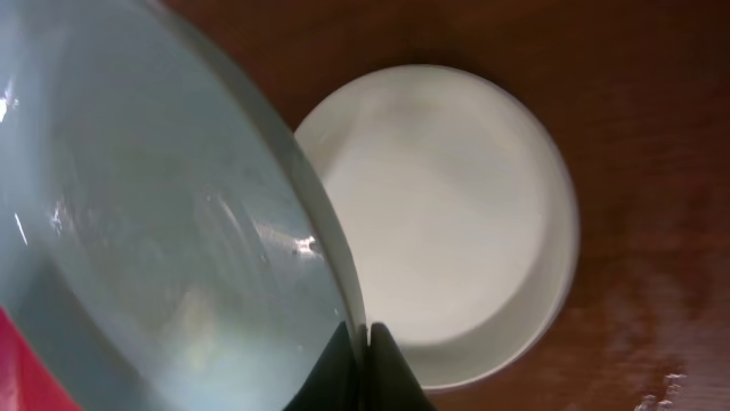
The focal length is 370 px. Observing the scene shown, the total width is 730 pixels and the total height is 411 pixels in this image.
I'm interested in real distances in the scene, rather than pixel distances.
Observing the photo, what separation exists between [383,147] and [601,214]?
130mm

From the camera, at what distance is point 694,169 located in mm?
182

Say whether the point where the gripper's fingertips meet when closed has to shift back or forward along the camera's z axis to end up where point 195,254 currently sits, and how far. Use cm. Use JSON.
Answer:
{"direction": "forward", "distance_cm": 3.1}

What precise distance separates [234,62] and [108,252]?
21.9cm

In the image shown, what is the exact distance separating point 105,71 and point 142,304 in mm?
83

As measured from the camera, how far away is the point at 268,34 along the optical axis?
11.58 inches

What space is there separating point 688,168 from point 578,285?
0.079 meters

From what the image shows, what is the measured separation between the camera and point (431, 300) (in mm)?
232

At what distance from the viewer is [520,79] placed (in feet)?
0.708

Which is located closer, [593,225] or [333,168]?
[593,225]

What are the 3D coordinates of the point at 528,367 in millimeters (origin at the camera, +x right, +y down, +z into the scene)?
(97, 95, 214)

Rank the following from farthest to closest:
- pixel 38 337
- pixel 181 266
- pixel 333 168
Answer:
pixel 333 168
pixel 38 337
pixel 181 266

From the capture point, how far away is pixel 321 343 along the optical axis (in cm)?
10.9

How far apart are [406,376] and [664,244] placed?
0.191m

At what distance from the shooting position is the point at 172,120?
0.366ft

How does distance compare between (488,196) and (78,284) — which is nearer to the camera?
(78,284)

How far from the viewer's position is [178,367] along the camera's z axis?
14.1 centimetres

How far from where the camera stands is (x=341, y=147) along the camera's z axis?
0.819 feet

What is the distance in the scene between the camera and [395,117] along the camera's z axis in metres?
0.234

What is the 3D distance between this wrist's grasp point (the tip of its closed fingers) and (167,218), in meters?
0.078

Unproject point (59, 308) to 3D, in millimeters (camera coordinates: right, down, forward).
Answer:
(-124, 43, 151)

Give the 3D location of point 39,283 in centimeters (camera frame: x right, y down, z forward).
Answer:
(-13.2, 3.3, 15.0)

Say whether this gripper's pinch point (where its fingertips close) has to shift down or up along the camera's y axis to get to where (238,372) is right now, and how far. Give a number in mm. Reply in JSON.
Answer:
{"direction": "down", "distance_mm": 24}

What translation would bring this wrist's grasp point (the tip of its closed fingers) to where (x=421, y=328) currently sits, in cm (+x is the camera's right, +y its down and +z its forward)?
(3.8, 4.4, 14.0)

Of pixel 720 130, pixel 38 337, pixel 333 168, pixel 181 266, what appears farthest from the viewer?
pixel 333 168

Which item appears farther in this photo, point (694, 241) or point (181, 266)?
point (694, 241)

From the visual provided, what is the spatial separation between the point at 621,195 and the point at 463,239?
8.5cm
